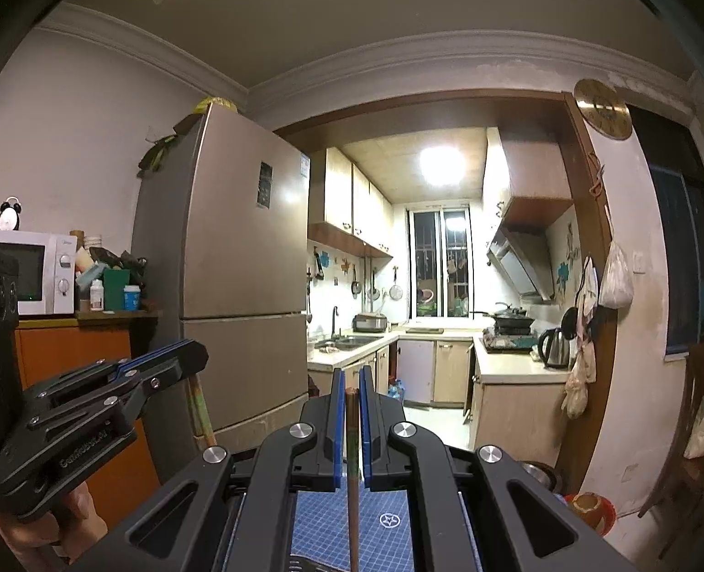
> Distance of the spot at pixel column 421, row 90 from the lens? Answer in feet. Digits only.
3.6
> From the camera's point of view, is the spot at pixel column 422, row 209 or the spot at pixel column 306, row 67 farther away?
spot at pixel column 422, row 209
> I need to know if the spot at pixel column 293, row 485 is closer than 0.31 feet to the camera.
Yes
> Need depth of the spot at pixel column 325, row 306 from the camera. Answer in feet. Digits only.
8.5
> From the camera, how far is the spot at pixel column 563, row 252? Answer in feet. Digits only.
4.5
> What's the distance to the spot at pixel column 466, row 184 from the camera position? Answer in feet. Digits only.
8.7
